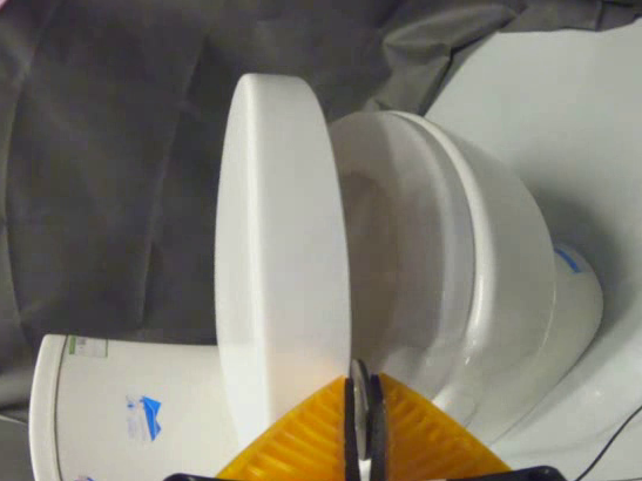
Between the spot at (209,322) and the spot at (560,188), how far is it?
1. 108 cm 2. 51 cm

1

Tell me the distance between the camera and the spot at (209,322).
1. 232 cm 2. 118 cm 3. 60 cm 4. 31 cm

2

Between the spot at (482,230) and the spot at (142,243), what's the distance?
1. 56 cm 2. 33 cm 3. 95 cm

3

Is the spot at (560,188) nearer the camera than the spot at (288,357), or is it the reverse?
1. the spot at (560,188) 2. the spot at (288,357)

2

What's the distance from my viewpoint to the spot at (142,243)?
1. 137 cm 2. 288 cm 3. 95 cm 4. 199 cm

3

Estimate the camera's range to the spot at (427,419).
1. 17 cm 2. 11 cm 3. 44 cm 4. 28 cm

2

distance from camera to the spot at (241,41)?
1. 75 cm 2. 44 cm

1

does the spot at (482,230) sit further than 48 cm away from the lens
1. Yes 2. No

2

